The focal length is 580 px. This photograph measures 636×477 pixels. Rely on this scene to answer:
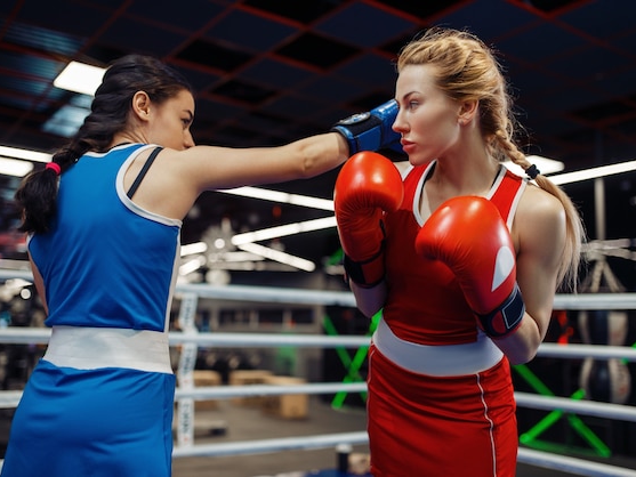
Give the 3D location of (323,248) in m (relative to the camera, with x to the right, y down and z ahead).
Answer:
(0.12, 0.20, 12.03)

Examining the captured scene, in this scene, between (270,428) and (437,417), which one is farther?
(270,428)

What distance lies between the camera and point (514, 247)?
1.20 m

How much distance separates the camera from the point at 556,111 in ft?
18.8

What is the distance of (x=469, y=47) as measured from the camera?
49.1 inches

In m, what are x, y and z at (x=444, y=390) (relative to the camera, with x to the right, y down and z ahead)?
(0.26, 0.31, 1.20)

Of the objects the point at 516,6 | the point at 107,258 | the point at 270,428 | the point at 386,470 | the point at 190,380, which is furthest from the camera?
the point at 270,428

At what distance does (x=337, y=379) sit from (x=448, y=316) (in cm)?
870

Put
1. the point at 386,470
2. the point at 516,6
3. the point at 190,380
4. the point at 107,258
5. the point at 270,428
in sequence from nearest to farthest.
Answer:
1. the point at 107,258
2. the point at 386,470
3. the point at 190,380
4. the point at 516,6
5. the point at 270,428

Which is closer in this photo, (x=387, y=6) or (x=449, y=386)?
(x=449, y=386)

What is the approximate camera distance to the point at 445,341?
1.20 metres

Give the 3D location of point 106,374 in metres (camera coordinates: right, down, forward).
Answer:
(-0.38, 0.24, 1.04)

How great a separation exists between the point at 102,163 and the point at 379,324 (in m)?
0.70

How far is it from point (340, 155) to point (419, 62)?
0.25m

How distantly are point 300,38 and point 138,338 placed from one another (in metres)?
3.92

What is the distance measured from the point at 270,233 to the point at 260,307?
2910 mm

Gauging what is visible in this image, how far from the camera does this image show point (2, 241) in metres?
12.4

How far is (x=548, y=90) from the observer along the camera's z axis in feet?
17.4

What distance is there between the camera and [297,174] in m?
1.19

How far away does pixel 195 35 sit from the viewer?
4.57 m

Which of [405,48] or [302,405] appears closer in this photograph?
[405,48]

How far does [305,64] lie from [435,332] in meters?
4.16

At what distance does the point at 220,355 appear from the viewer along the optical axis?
11.9 metres
